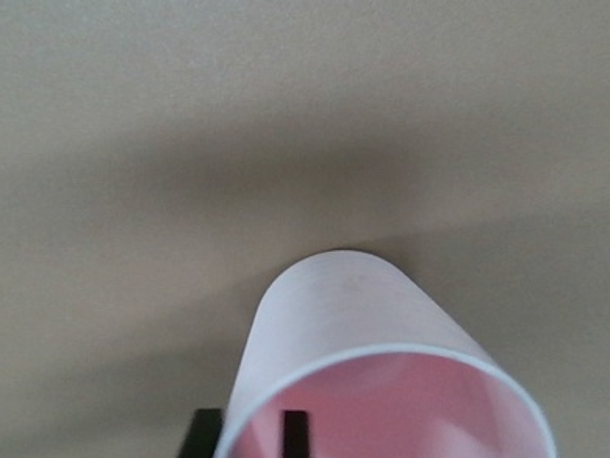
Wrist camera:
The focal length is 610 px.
Taking depth into account, the surface at (x=566, y=427) and the surface at (x=444, y=330) are 12.1 cm apart.
The distance between the lens and the surface at (x=49, y=52) is 17.3 cm.
Measured from the camera, the surface at (x=424, y=332) is 13.0 cm away.
In camera coordinates, the surface at (x=444, y=330) has a depth of 13.7 cm.
